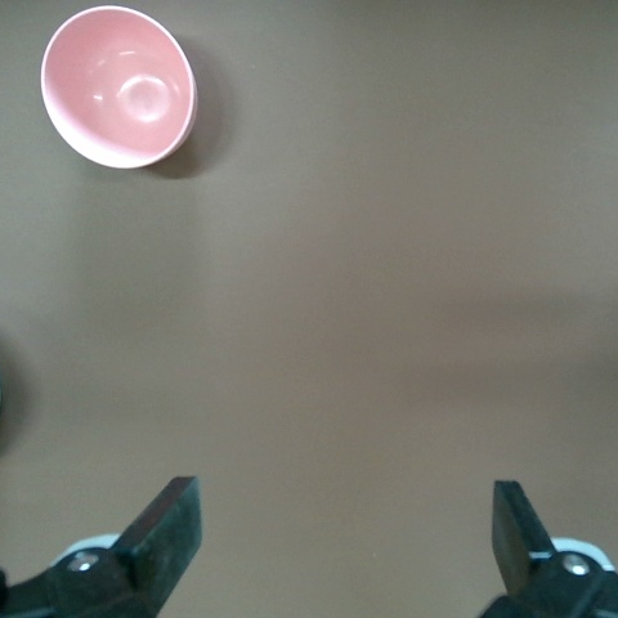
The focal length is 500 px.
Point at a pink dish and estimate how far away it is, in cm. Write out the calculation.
Position in the image: (119, 93)
Edges: (51, 120), (184, 54)
Size in pixels = sqrt((184 - 51)^2 + (120 - 54)^2) = 148 px
Real size: about 13.7 cm
Depth = focal length * real size / size in pixels = 500 * 13.7 / 148 = 46.3 cm
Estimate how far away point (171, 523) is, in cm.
12.9
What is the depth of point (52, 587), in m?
0.098
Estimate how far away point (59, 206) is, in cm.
51.8
